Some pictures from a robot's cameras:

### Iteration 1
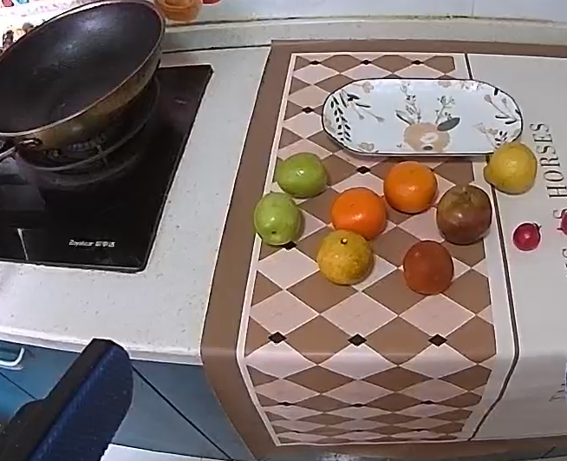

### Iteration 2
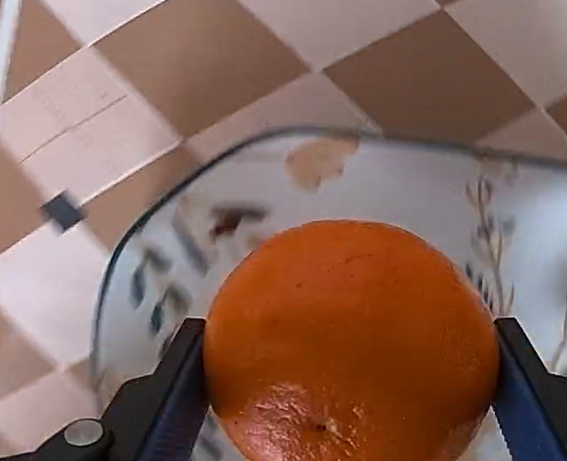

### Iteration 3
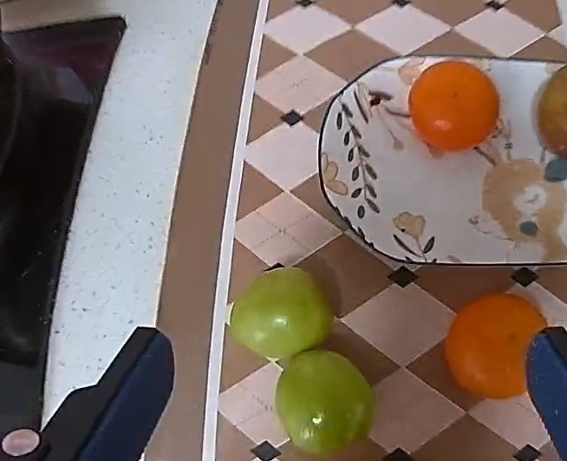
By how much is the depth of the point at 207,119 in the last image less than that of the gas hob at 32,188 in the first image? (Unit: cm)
32.6
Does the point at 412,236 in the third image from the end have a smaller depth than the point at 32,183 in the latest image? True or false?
False

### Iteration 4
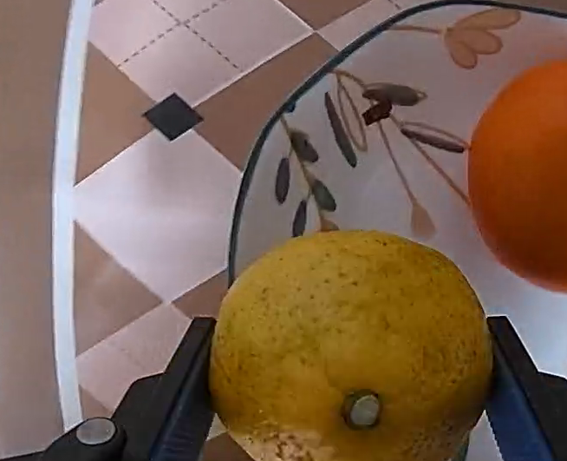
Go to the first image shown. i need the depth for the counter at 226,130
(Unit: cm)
76.0
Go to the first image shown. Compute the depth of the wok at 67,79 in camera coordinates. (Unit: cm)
77.9
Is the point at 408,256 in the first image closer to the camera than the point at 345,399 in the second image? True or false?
False
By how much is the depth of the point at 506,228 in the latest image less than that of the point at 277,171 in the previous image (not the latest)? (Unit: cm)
26.6
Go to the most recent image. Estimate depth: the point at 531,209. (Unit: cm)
11.2
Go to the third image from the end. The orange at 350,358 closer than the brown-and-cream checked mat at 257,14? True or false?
True
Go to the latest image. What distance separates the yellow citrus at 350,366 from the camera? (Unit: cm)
8.2
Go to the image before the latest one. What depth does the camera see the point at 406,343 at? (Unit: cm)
33.0
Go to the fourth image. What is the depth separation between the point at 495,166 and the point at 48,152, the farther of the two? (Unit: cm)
5.2
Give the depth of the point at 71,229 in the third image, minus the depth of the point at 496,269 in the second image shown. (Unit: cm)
22.7
